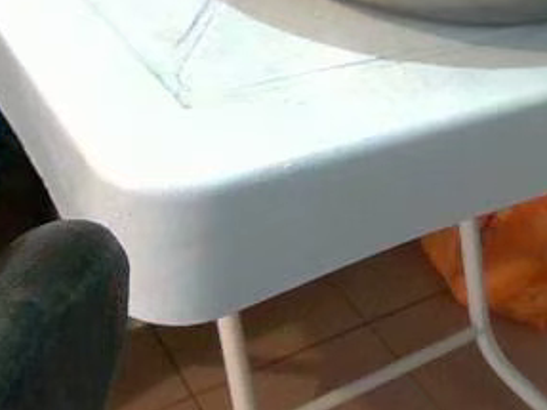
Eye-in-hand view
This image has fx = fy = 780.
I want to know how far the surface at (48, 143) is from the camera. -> About 0.231m.
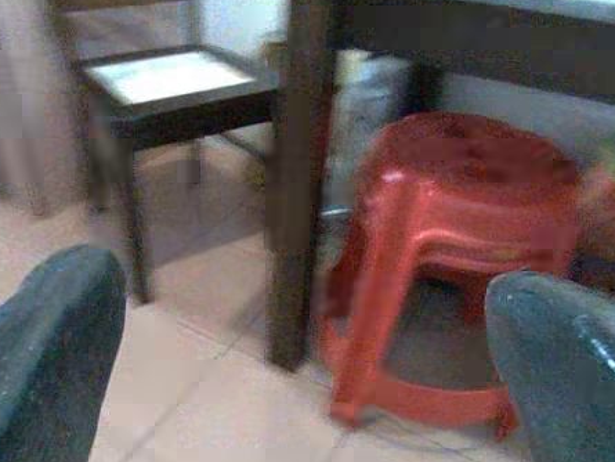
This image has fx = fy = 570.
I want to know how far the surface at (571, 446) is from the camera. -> About 0.078m.
